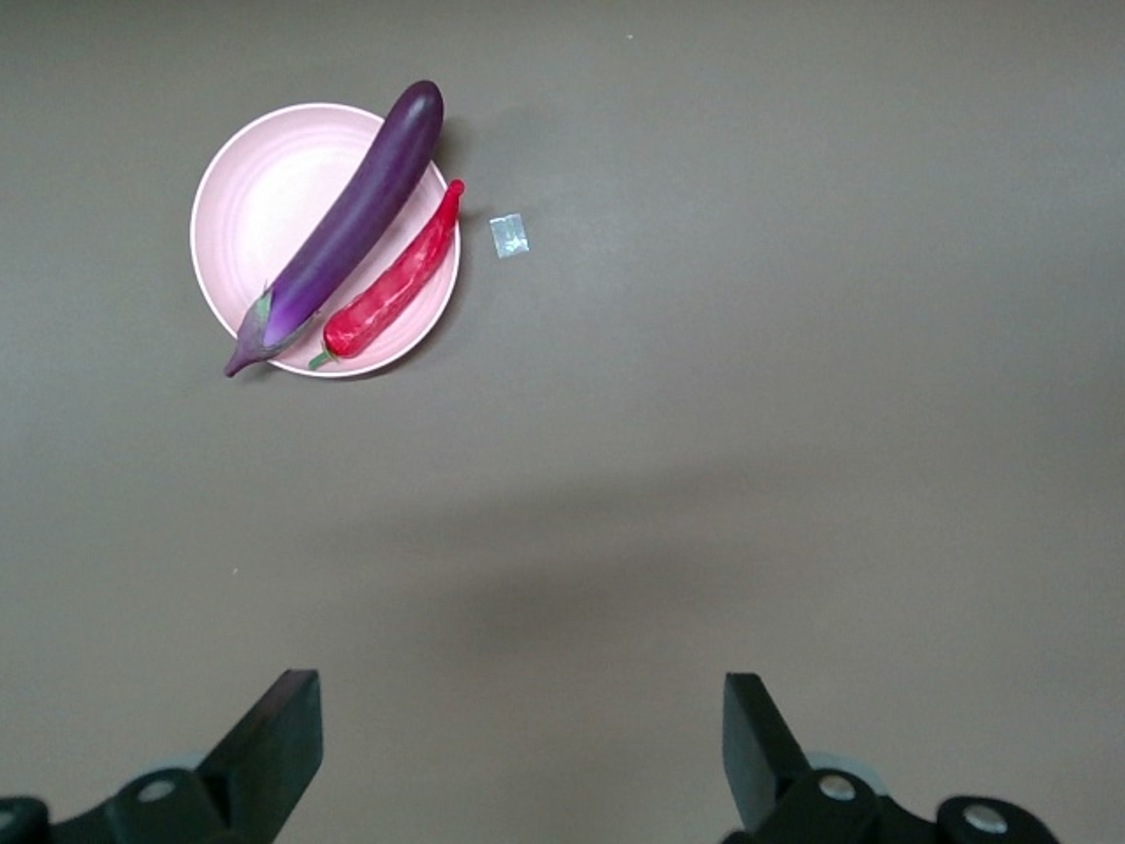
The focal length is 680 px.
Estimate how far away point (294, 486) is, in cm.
54.4
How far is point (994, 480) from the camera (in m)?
0.553
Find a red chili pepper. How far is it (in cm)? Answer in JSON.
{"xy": [370, 315], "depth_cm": 50.4}
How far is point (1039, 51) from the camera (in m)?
0.516
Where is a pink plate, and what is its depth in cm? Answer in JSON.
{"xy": [275, 176], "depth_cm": 51.0}
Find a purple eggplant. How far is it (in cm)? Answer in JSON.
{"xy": [399, 153], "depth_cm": 45.9}
